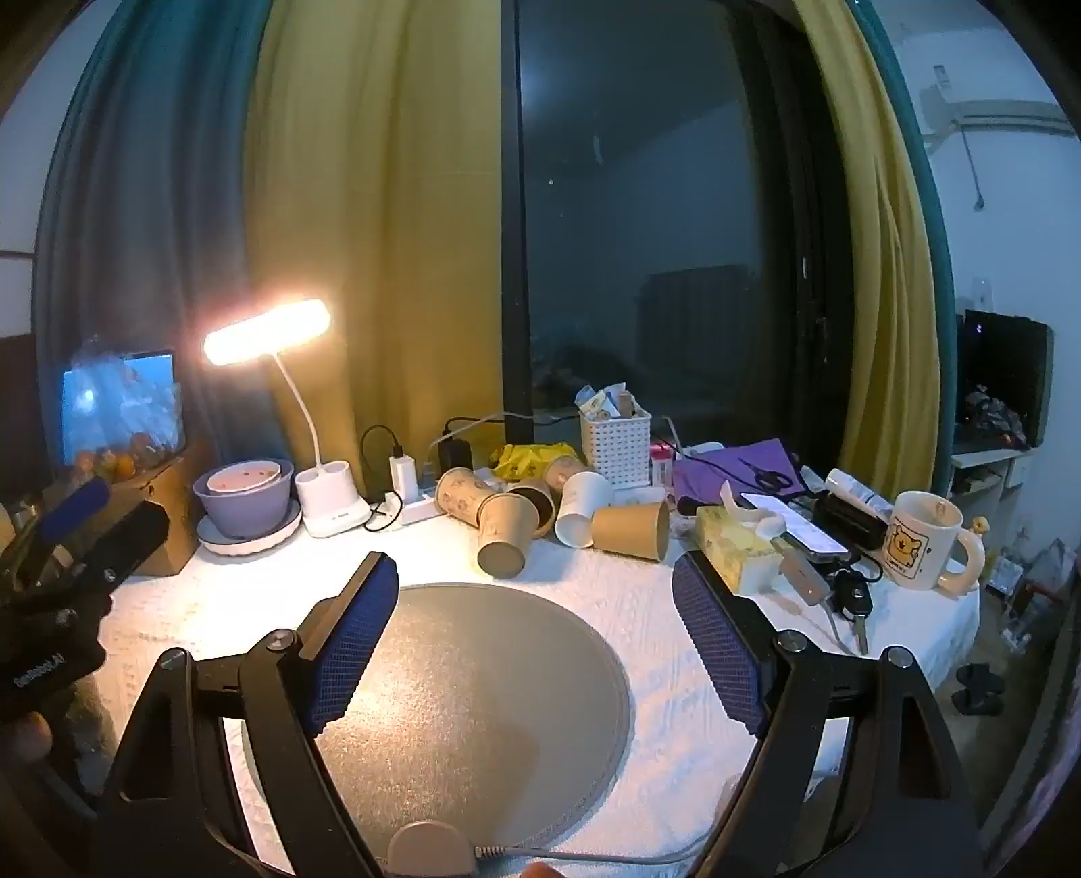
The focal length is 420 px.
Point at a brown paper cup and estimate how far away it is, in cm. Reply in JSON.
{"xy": [508, 517], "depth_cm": 45.2}
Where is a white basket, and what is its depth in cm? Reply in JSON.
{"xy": [617, 446], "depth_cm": 62.3}
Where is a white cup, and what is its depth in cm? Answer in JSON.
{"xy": [587, 492], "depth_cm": 50.3}
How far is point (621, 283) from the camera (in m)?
0.845
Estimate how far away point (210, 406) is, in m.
0.531
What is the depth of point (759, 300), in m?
1.046
